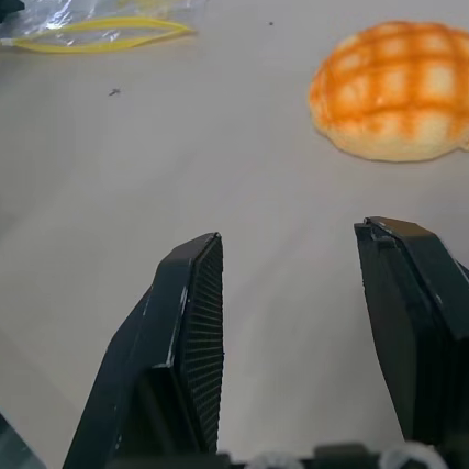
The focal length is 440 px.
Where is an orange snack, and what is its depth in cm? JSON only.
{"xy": [402, 92], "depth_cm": 19.6}
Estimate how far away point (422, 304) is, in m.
0.065
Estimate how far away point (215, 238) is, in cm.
9.6
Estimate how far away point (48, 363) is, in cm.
18.5
